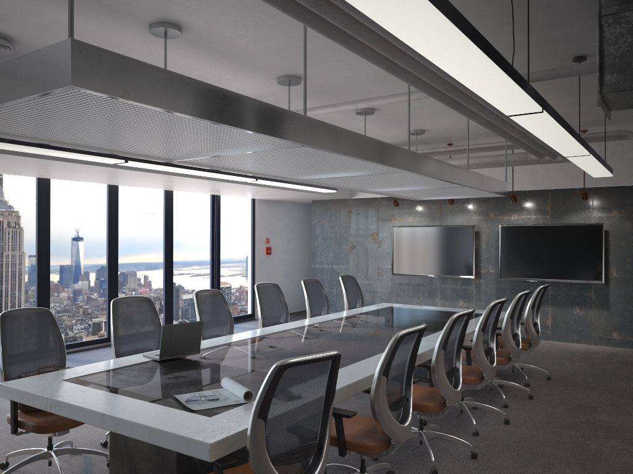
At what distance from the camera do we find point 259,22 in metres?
4.20

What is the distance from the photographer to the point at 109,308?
8.72 meters

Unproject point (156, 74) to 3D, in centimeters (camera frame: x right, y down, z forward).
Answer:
(-74, -75, 253)

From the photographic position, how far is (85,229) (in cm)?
840

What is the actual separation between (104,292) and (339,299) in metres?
4.75

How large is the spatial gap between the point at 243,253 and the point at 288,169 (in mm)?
6619

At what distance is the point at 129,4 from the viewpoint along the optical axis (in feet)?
12.7

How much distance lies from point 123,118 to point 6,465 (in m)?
2.87

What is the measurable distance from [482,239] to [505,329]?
174 inches

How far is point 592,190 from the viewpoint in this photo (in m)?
8.80

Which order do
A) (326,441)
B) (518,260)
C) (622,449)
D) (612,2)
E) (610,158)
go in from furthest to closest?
(518,260), (610,158), (622,449), (612,2), (326,441)

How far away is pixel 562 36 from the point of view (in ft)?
14.7

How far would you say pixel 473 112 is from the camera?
4.91 metres

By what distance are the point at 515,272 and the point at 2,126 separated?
26.9 ft

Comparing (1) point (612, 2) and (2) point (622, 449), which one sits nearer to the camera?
(1) point (612, 2)

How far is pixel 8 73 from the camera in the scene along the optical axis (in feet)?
8.01

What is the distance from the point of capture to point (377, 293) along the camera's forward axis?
35.9 feet

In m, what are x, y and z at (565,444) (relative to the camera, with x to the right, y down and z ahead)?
(2.05, 1.71, 4.52)

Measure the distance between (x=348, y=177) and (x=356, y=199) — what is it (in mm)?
5717

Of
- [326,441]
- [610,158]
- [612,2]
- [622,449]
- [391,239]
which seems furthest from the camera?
[391,239]

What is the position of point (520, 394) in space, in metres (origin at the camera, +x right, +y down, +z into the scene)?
(2.23, 1.72, 5.99)

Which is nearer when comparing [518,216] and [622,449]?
[622,449]

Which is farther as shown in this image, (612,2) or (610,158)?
(610,158)
